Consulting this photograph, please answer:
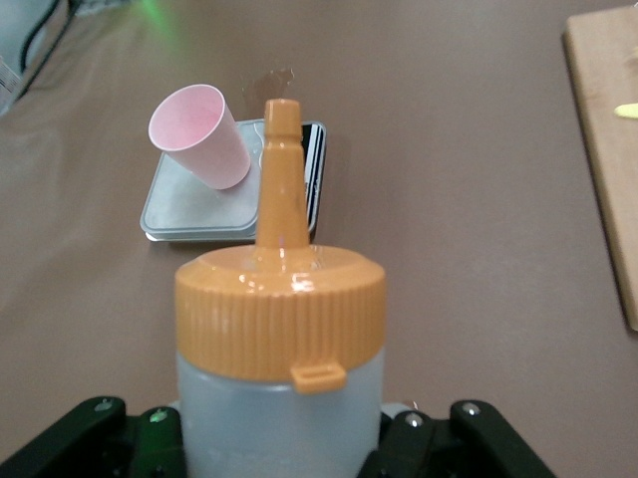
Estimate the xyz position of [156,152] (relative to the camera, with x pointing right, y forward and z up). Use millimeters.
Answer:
(-224, 519, 119)

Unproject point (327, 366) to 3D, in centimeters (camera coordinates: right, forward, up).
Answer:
(0.1, 7.7, -2.5)

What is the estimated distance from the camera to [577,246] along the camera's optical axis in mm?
326

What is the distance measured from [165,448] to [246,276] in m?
0.051

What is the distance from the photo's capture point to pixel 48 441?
8.8cm

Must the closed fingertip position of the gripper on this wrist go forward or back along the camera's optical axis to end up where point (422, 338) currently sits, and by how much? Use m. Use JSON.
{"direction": "forward", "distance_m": 0.166}

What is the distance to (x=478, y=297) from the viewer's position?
1.086 ft

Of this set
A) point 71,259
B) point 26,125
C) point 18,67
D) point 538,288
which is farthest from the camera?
point 18,67

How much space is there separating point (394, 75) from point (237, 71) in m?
0.226

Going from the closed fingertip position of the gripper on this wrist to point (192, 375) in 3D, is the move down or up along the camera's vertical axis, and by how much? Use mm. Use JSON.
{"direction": "up", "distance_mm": 30}

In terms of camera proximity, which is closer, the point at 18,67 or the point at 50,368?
the point at 50,368

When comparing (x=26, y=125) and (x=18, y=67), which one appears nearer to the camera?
(x=26, y=125)

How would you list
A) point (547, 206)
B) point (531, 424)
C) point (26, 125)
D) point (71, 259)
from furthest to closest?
point (26, 125) > point (71, 259) > point (547, 206) > point (531, 424)

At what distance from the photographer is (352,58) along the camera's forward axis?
494 mm

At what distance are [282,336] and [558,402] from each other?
0.975 feet

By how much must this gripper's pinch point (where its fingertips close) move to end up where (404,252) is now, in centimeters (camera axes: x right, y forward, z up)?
(8.9, 20.2, 4.9)

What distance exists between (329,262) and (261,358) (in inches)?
1.08

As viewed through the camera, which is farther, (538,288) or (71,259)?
(71,259)

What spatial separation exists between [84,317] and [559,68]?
0.590 m

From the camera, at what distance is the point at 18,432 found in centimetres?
39.8

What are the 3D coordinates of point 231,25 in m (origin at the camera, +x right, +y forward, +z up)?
(-0.139, 0.594, 0.334)

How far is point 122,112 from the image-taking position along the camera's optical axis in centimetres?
57.8

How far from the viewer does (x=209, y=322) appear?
7.8cm

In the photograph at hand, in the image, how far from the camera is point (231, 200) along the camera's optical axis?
401 millimetres

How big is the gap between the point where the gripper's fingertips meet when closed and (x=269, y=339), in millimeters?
98

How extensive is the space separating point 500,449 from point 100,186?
56.5cm

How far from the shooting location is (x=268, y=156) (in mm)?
93
